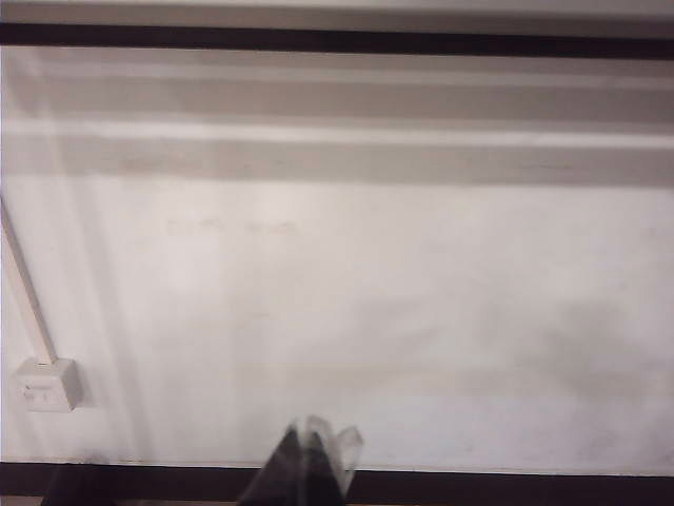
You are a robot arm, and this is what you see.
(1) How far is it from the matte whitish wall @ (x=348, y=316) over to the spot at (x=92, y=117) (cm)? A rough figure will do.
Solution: 27 cm.
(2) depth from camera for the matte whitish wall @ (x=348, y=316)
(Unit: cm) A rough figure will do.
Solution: 45 cm.
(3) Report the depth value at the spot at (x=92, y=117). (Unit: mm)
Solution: 365 mm.
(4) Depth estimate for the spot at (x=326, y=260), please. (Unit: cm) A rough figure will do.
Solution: 42 cm.
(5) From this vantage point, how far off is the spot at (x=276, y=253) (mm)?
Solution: 416 mm.
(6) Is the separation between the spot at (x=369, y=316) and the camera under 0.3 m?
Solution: No.
